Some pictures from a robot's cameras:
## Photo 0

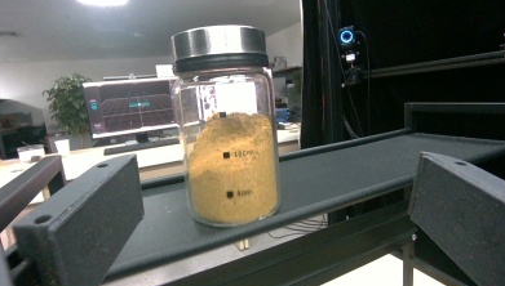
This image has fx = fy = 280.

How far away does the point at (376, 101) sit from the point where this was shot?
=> ~48.9 in
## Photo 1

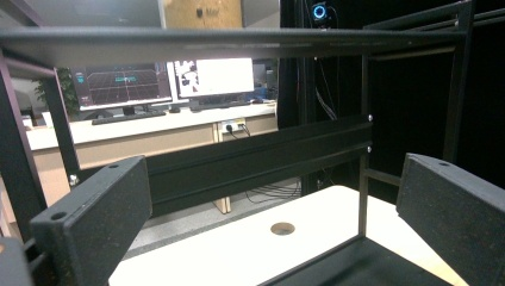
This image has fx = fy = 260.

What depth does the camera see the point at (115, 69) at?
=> ~66.1 in
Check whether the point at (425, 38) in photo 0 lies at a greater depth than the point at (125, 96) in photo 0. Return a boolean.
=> false
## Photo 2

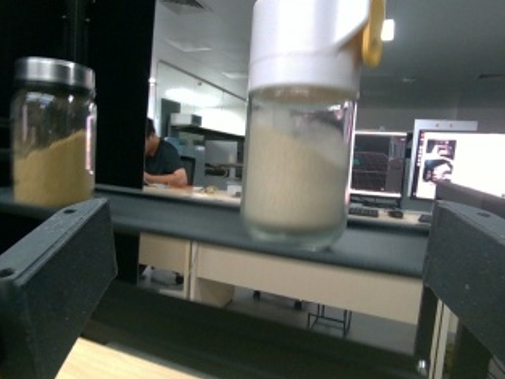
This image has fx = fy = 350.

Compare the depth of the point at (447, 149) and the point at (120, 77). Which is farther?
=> the point at (447, 149)
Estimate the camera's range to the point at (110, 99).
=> ~53.8 in
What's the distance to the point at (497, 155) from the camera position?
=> ~63.7 in
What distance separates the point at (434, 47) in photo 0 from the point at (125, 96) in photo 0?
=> ~63.9 in
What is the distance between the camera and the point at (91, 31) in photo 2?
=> ~52.7 in
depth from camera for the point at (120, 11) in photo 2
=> ~53.9 in
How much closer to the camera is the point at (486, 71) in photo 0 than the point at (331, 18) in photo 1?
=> 15.1 in
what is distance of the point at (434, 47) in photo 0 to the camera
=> ~39.1 in
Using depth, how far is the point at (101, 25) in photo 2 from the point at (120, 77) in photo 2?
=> ~8.6 in
